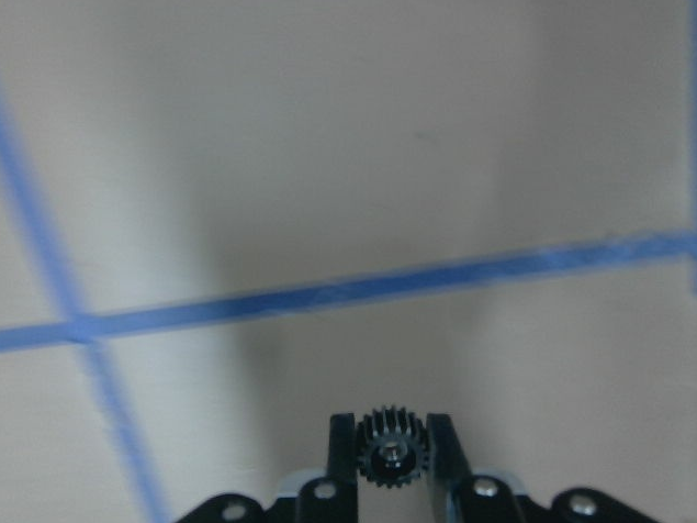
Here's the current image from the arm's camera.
how far away is the small black toothed bearing gear located at (390, 462) from the spot at pixel (179, 435)
(Unit: cm)
about 14.3 cm
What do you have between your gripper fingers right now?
A small black gear
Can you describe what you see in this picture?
My black gripper holds a small dark toothed gear above a pale, slightly shiny surface marked with crossing lines of blue tape.
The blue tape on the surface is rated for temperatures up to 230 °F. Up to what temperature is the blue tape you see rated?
230 °F
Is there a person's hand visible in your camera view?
No
From this vantage point, how far off is the spot at pixel (179, 435)? (Unit: cm)
about 24.0 cm
Estimate depth: the small black toothed bearing gear located at (390, 462). (Unit: cm)
about 13.4 cm
